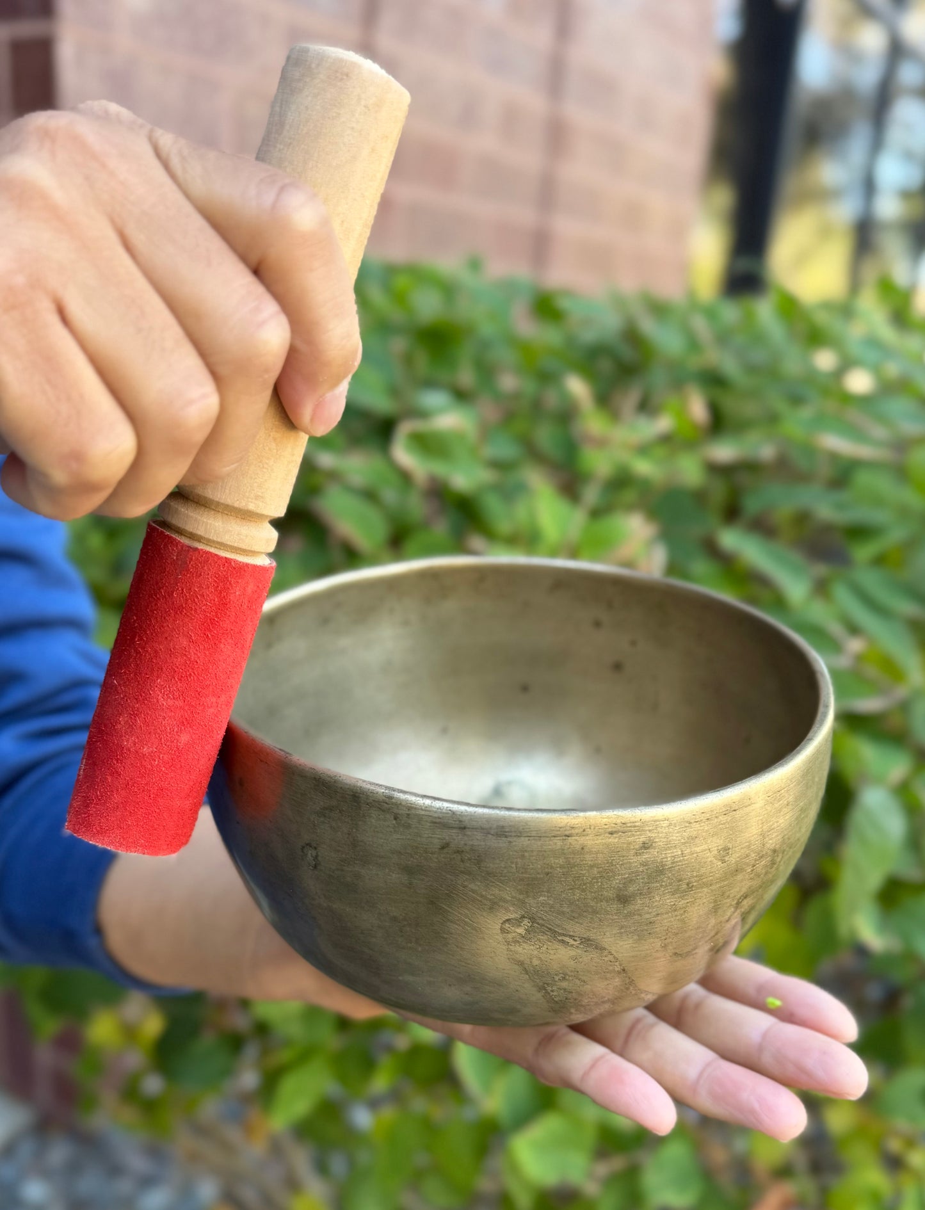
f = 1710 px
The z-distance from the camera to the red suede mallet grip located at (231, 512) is 38.6cm.
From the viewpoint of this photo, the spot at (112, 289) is 34.2cm away.
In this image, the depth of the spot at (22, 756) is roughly 57.0cm.
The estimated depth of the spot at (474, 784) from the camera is 52.1cm.
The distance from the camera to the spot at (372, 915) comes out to 37.4cm.
